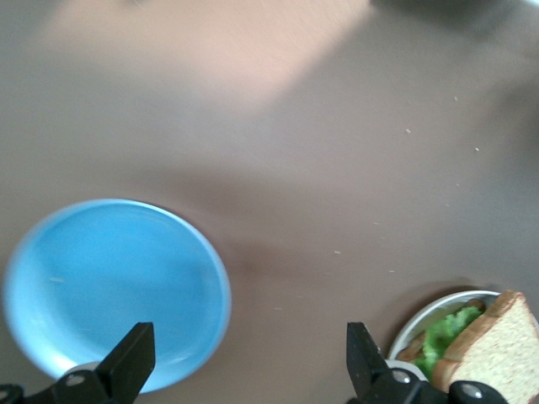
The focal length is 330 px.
What's the camera depth reading for the brown wholegrain toast slice @ <494, 353>? No need to be exact. Answer in a sentence.
It's 35 cm away.
I need to center on the brown wholegrain toast slice @ <494, 353>. Shift left or right? Tell me briefly.
Right, no doubt.
Estimate the straight-line distance from the gripper tips to the blue plate @ <107, 265>. No need to be exact. Answer in a sentence.
I estimate 22 cm.
As viewed from the wrist camera, by how much is the brown wholegrain toast slice @ <494, 353> above or below the gripper's line? No need to be exact. Tell me briefly.
A correction of 11 cm down.
